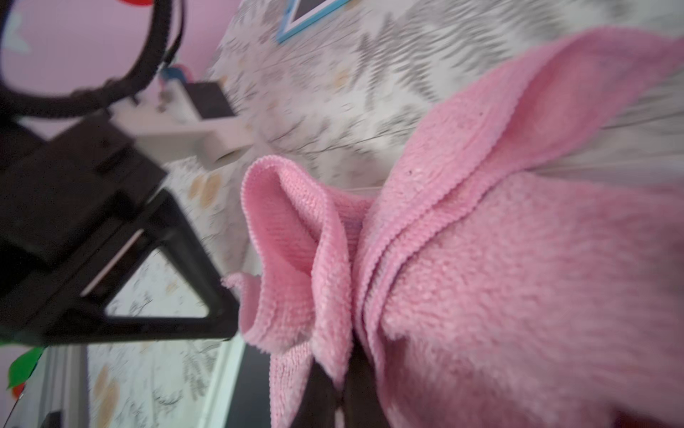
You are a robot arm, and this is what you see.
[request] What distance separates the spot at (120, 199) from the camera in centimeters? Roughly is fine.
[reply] 10cm
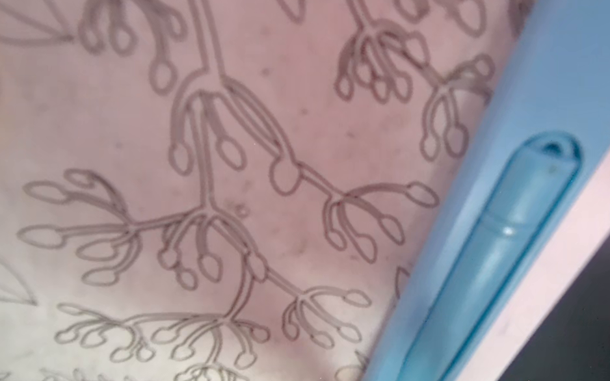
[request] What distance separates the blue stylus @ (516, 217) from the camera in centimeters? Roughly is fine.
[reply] 6cm
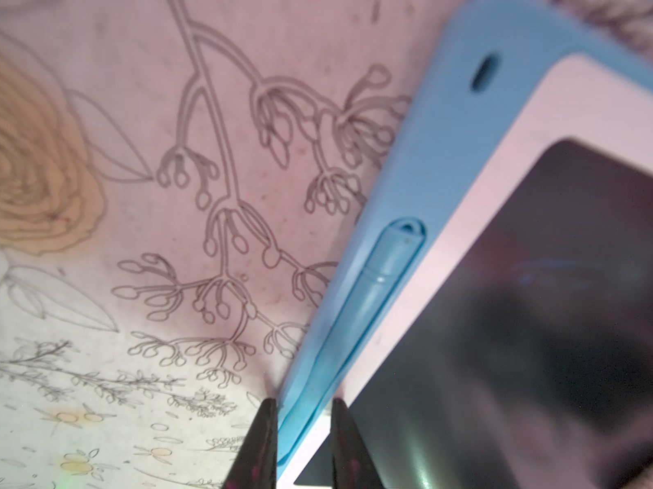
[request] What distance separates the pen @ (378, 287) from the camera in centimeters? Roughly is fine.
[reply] 7cm
